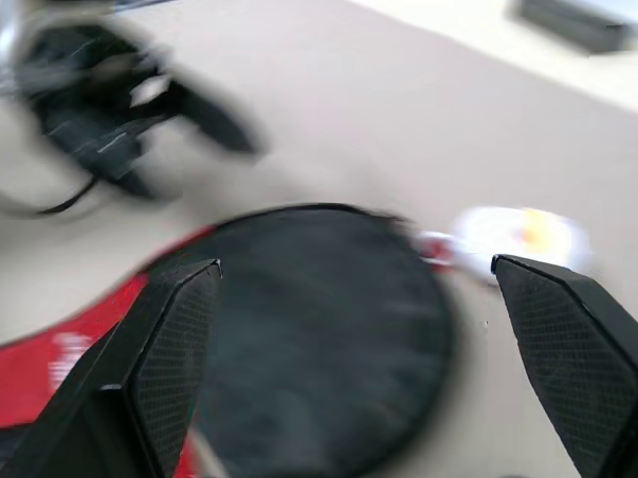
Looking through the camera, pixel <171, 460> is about 0.07 meters away.
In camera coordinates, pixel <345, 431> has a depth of 0.19 meters.
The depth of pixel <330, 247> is 0.26 meters.
